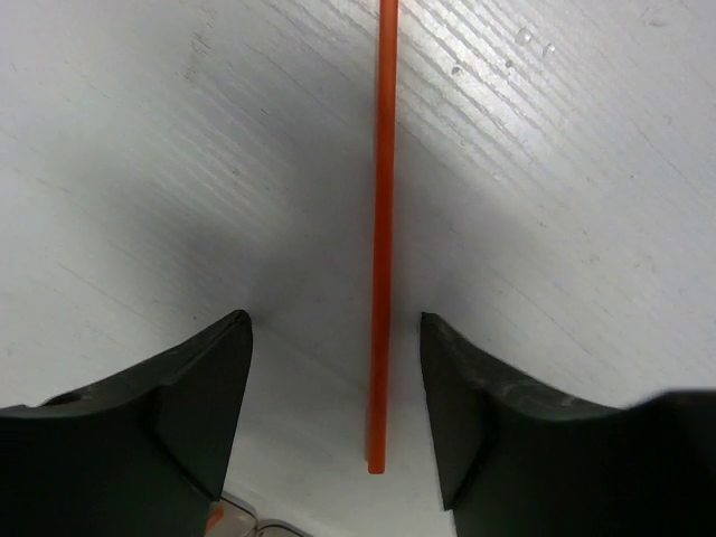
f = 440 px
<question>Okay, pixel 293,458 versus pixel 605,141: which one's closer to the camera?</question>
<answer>pixel 605,141</answer>
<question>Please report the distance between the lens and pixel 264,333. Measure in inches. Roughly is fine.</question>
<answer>6 inches</answer>
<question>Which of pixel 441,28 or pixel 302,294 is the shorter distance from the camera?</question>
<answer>pixel 441,28</answer>
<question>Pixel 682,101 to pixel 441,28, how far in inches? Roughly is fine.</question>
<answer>3 inches</answer>
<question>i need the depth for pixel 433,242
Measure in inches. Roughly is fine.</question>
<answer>5 inches</answer>
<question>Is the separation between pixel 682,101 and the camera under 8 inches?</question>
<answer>yes</answer>
